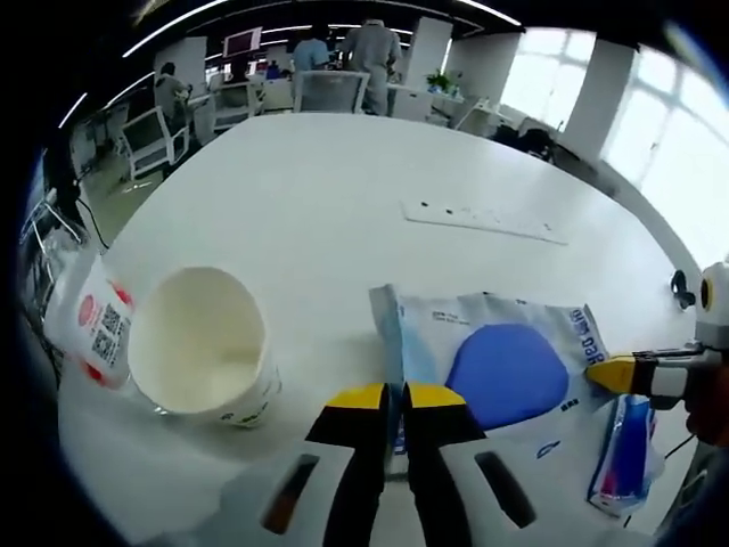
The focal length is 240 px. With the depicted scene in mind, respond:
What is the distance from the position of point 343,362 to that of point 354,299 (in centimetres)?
5.4

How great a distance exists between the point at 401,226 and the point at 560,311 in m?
0.187

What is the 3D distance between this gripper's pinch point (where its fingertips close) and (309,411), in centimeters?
5.6

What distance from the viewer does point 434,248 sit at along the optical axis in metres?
0.247

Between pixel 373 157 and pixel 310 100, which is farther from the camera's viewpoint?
pixel 310 100

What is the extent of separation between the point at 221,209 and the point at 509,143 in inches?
103.84

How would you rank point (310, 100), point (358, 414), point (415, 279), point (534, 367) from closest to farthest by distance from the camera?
1. point (358, 414)
2. point (534, 367)
3. point (415, 279)
4. point (310, 100)

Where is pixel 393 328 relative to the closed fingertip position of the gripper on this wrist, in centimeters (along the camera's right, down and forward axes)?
(0.6, -2.2, 1.8)

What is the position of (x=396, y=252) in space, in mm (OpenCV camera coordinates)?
(9, -28, 234)

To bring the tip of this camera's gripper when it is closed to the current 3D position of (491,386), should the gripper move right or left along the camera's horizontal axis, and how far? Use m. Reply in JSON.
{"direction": "right", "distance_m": 0.066}

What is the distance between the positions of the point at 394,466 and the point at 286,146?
1.664ft

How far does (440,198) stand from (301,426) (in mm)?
314

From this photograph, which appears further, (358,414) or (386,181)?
(386,181)

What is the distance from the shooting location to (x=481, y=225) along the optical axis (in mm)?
297

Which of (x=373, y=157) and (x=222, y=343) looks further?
(x=373, y=157)

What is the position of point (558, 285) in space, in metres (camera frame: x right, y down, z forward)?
(0.215, 0.005, 0.250)

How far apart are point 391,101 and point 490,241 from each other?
272.6 cm

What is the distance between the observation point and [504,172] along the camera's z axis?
483 millimetres

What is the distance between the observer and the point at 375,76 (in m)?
1.649

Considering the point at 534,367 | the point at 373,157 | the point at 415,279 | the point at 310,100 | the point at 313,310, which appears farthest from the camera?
the point at 310,100

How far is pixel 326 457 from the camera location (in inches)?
2.30

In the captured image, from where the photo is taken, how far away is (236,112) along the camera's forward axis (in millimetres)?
1498

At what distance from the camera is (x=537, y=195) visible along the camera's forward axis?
0.442m

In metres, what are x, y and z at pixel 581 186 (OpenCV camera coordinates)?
(0.824, -0.404, 0.722)

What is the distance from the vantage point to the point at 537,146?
5.878 feet

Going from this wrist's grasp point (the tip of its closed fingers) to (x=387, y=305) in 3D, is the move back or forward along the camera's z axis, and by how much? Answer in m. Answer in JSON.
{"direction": "forward", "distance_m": 0.026}

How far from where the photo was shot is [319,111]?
4.145ft
